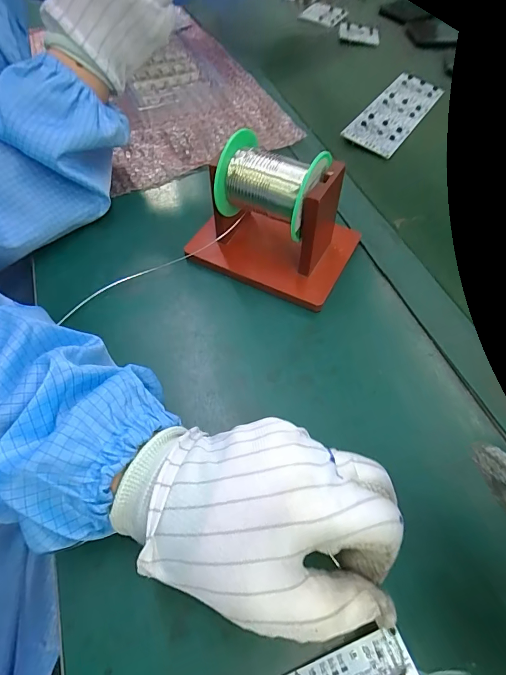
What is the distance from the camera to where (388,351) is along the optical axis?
1.031 feet

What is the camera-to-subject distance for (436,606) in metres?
0.240

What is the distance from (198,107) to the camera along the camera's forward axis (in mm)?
517

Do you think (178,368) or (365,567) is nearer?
(365,567)

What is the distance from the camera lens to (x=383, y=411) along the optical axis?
28.7cm

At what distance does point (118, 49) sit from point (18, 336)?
0.302 metres

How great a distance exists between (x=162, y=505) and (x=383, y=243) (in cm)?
30.6

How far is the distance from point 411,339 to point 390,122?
34.1 centimetres

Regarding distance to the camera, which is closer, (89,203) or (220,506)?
(220,506)

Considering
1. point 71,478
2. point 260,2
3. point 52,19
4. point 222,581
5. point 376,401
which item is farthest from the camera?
point 260,2

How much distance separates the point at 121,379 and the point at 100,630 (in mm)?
139

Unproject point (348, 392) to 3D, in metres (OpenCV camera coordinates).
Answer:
(0.071, 0.041, 0.297)

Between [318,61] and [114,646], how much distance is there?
0.809 meters

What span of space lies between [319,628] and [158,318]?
240 millimetres

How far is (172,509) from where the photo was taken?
179mm

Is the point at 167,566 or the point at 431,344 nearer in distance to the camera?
the point at 167,566

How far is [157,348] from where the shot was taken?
31.3cm

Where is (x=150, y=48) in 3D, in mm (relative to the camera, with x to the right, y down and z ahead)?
(-99, -277, 380)

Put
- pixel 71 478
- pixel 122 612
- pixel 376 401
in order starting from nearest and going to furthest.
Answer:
pixel 71 478 < pixel 122 612 < pixel 376 401

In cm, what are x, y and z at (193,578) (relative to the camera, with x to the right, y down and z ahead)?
(-2.5, 10.3, 16.9)

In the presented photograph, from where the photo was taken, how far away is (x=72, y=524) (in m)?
0.208

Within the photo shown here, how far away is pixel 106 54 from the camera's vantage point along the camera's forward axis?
1.208 ft

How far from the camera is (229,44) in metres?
0.704
